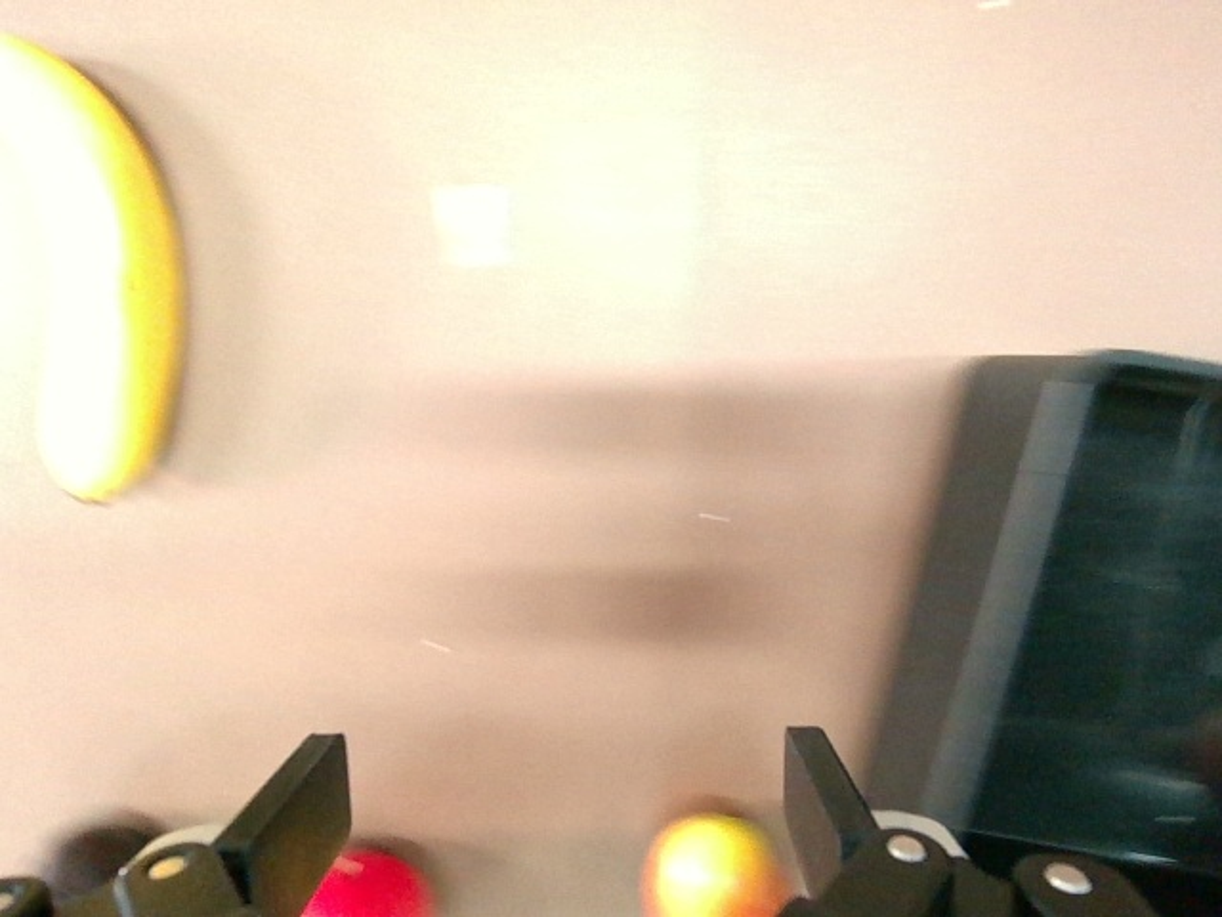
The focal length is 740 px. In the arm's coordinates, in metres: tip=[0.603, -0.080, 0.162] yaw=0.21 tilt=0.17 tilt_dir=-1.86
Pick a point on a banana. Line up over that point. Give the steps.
Banana: at (100, 214)
Going straight down, the gripper lands at: (625, 515)
Gap right in the image ≈ -0.208 m
Gap up in the image ≈ 0.132 m
Image right, in the arm's axes = (cos(yaw), sin(yaw)) = (cos(0.21), sin(0.21)) = (0.978, 0.208)
Image up, in the arm's axes = (-sin(yaw), cos(yaw)) = (-0.208, 0.978)
Move = gap right × image right + gap up × image up = -0.208 × (0.978, 0.208) + 0.132 × (-0.208, 0.978) = (-0.231, 0.086) m
New position = tip + move = (0.603, -0.080) + (-0.231, 0.086) = (0.372, 0.006) m
Distance to move = √((-0.231)² + 0.086²) = 0.246 m
Lined up before the move (within 0.02 m)? 0.246 ≥ 0.02, so no
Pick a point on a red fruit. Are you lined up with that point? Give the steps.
Red fruit: at (371, 883)
Going straight down, the gripper lands at: (625, 515)
Gap right in the image ≈ -0.120 m
Gap up in the image ≈ -0.171 m
Image right, in the arm's axes = (cos(yaw), sin(yaw)) = (cos(0.21), sin(0.21)) = (0.978, 0.208)
Image up, in the arm's axes = (-sin(yaw), cos(yaw)) = (-0.208, 0.978)
Move = gap right × image right + gap up × image up = -0.120 × (0.978, 0.208) + (-0.171) × (-0.208, 0.978) = (-0.082, -0.192) m
New position = tip + move = (0.603, -0.080) + (-0.082, -0.192) = (0.521, -0.272) m
Distance to move = √((-0.082)² + (-0.192)²) = 0.209 m
Lined up (within 0.02 m)? 0.209 ≥ 0.02, so no
